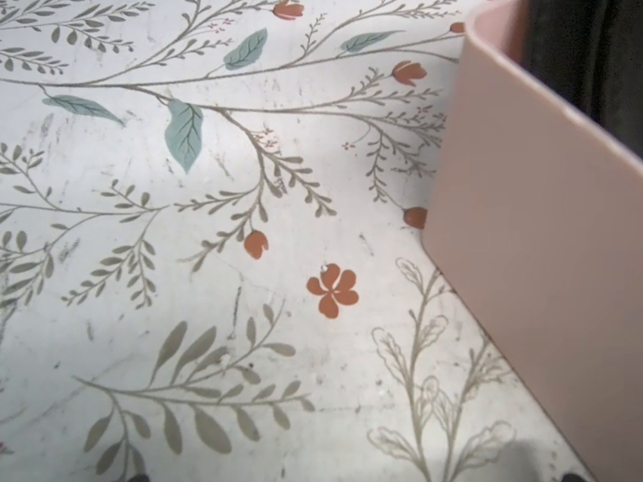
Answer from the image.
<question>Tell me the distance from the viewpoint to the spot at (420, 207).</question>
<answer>0.143m</answer>
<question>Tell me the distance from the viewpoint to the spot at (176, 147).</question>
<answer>0.168m</answer>
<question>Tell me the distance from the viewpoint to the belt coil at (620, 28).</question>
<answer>0.073m</answer>
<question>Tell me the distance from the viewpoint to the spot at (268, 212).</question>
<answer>0.147m</answer>
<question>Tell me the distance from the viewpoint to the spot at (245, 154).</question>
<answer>0.163m</answer>
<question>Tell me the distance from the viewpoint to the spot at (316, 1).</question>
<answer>0.217m</answer>
